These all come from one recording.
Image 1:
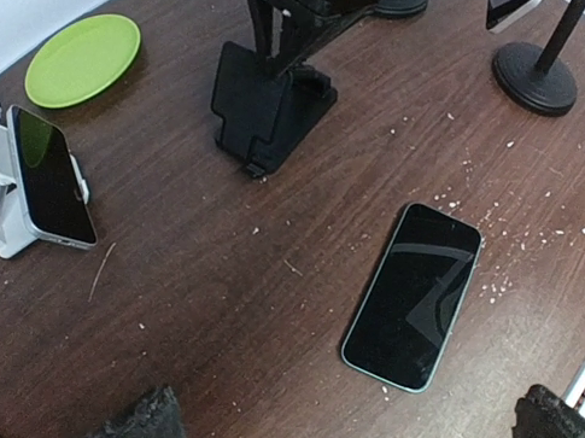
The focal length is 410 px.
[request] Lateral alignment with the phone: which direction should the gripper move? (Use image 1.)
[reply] right
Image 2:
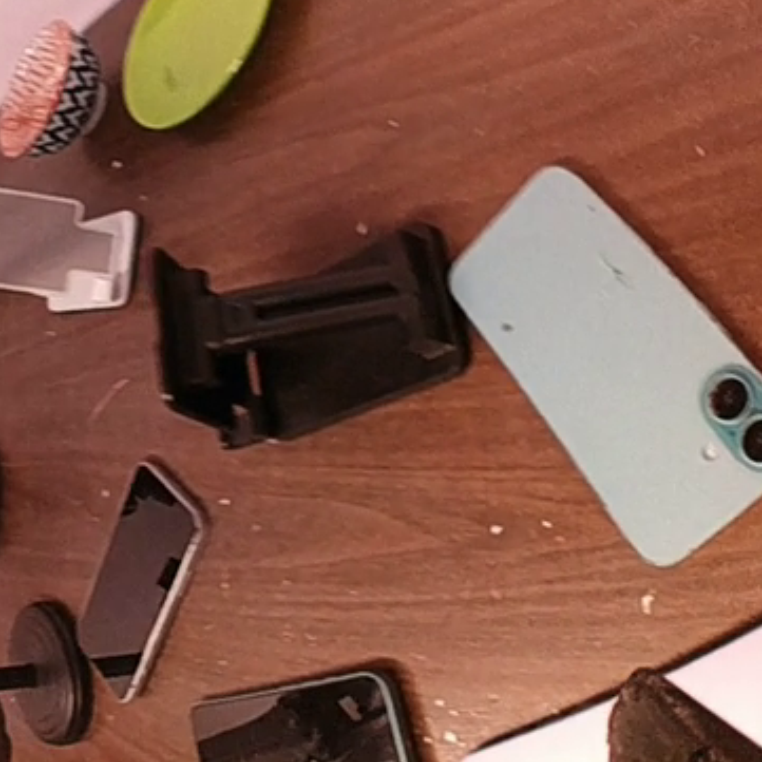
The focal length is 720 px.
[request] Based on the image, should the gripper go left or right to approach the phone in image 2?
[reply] right
